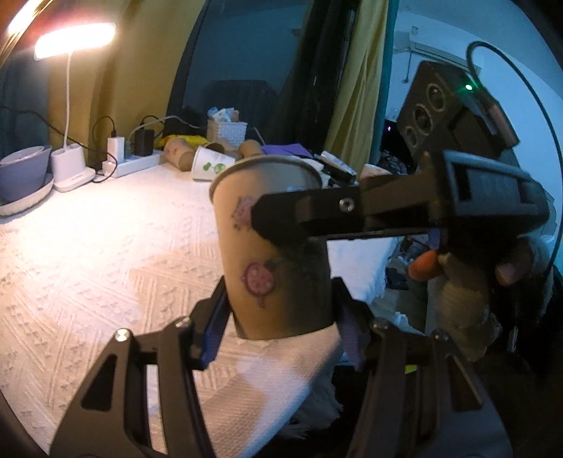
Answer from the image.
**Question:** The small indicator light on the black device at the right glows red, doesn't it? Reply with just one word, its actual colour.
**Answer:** Green

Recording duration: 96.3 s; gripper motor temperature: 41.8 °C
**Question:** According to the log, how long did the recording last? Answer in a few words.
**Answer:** 96.3 s

**Question:** How far are the point at (x=252, y=134) and the brown paper cup at (x=271, y=246) from each other? Round it.
**Answer:** Approx. 66 centimeters

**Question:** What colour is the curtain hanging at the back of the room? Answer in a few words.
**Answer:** Pale yellow

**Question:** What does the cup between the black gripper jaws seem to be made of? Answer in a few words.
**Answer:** Paper or thin card

